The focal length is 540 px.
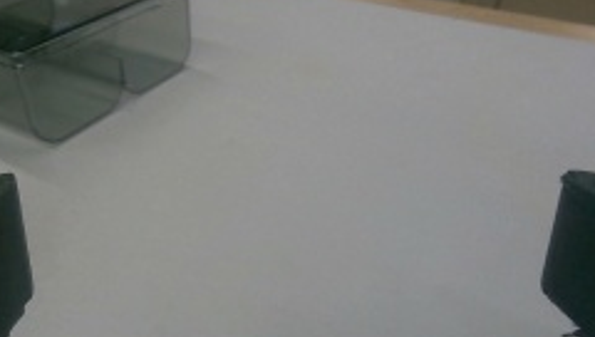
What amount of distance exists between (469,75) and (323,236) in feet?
0.571

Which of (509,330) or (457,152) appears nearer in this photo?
(509,330)

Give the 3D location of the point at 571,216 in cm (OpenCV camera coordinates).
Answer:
(4.3, 0.8, 8.9)

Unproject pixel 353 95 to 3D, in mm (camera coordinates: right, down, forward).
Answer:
(30, -40, 307)

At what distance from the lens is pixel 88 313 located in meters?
0.170

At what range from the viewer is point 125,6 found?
272 millimetres

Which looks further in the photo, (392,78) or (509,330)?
(392,78)

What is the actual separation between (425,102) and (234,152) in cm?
11.3

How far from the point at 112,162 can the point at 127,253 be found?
6.5 centimetres

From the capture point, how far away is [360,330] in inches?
6.71

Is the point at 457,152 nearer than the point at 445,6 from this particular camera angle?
Yes

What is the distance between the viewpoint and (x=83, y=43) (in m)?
0.250

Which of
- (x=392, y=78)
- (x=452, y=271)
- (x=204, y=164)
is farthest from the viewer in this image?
(x=392, y=78)

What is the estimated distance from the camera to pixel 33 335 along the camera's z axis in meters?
0.162

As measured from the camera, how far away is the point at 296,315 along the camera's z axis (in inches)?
6.87

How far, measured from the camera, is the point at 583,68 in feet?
1.126

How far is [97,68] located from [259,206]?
115 mm

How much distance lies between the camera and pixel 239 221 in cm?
21.3

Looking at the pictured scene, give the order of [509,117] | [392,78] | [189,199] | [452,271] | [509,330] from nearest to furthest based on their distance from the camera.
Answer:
[509,330] → [452,271] → [189,199] → [509,117] → [392,78]

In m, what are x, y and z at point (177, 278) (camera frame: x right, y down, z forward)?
(-0.043, 0.039, 0.185)

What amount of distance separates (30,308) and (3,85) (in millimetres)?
112

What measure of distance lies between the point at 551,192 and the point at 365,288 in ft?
0.335

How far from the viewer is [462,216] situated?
0.723 ft
